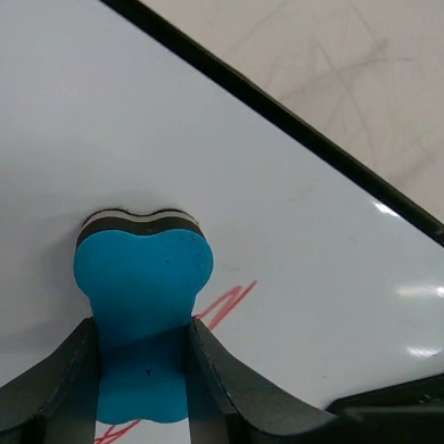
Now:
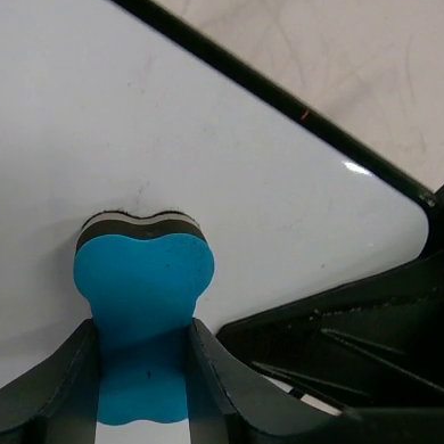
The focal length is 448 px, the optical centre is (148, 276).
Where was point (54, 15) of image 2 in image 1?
[242, 142]
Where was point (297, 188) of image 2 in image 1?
[421, 285]
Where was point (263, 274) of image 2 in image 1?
[379, 355]
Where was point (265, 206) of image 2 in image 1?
[391, 299]
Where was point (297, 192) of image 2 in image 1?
[420, 289]
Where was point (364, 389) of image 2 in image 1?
out of view
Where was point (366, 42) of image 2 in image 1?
[429, 113]
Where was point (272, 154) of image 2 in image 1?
[404, 257]
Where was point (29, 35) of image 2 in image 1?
[218, 156]
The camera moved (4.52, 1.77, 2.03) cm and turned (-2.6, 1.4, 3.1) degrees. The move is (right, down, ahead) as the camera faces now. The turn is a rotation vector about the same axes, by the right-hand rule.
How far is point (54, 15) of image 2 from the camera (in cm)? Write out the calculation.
Same point in image 1: (242, 142)
Lens distortion: small
With the camera's turn undone = (242, 142) rotated by (2.6, -1.4, -3.1) degrees = (224, 116)
Shift in x = 224 - 54 = 170 px
Pixels from centre = 224 - 148 = 76 px
Depth = (focal length · move right - pixels from centre · move ahead) / shift = (448 · 4.52 - 76 · 2.03) / 170 = (2024.96 - 154.28) / 170 = 1870.68 / 170 = 11.0 cm
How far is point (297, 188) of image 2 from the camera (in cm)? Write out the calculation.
Same point in image 1: (421, 285)
Lens distortion: small
With the camera's turn undone = (421, 285) rotated by (2.6, -1.4, -3.1) degrees = (406, 250)
Shift in x = 406 - 297 = 109 px
Pixels from centre = 406 - 148 = 258 px
Depth = (focal length · move right - pixels from centre · move ahead) / shift = (448 · 4.52 - 258 · 2.03) / 109 = (2024.96 - 523.74) / 109 = 1501.22 / 109 = 13.8 cm
